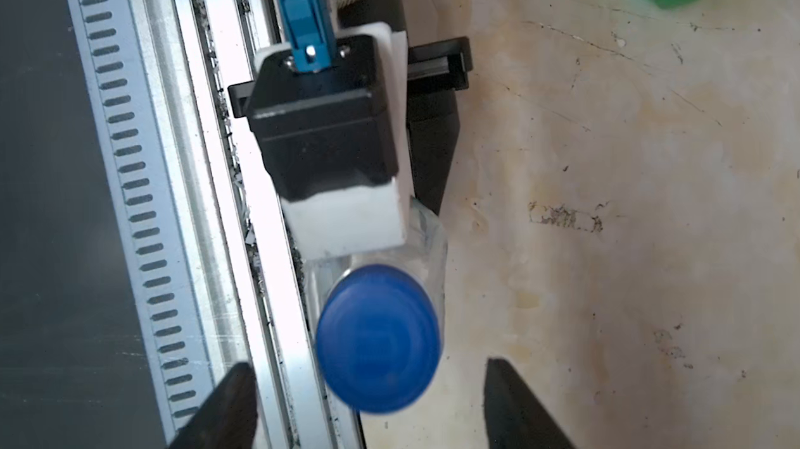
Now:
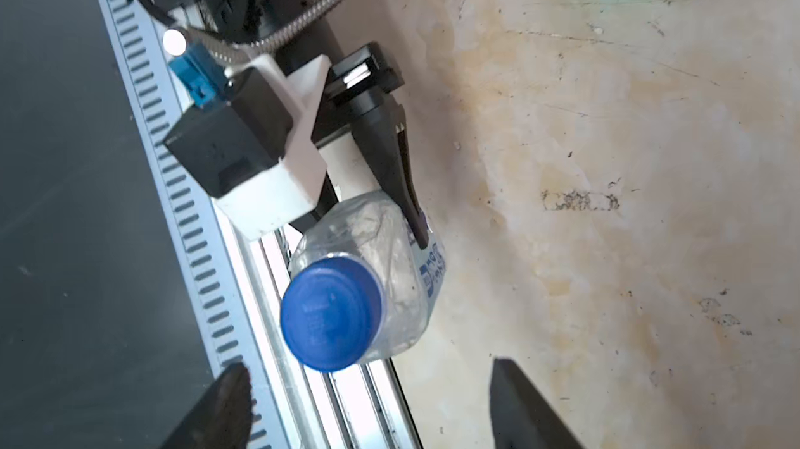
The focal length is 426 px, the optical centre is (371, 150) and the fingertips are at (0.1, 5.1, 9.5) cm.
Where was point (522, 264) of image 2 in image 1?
[497, 272]
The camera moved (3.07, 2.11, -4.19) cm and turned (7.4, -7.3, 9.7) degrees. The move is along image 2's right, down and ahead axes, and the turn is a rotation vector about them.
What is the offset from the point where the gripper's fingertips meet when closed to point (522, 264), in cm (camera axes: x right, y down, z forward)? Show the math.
In image 1: (497, 272)
Lens distortion: small
With the camera's turn undone = (497, 272) rotated by (-7.4, 7.3, -9.7) degrees = (592, 312)
Parallax in x = 592 - 522 = 70 px
Pixels from centre = 592 - 371 = 221 px
Depth = (focal length * move right - pixels from centre * move ahead) / parallax = (426 * 3.07 - 221 * (-4.19)) / 70 = (1307.82 - (-925.99)) / 70 = 2233.81 / 70 = 31.9 cm
Right of the camera: about 11.4 cm
Down from the camera: about 8.0 cm
Offset = (right, down, depth) - fingertips = (11.4, 8.0, 31.9) - (0.1, 5.1, 9.5) = (11.3, 2.9, 22.4) cm
Between the fingers? no
